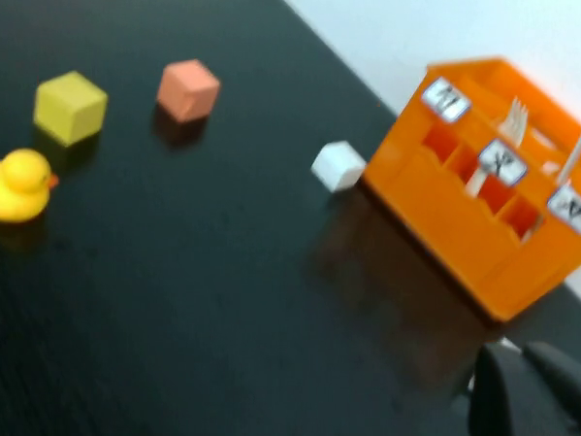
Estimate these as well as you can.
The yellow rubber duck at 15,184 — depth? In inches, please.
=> ~14.7 in
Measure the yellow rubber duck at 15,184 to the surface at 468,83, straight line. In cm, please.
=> ~39.4 cm
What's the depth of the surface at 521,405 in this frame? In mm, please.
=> ~90 mm
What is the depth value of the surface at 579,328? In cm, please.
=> ~56.8 cm
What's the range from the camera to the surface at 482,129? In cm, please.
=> ~48.5 cm
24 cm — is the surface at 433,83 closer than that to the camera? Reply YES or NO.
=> NO
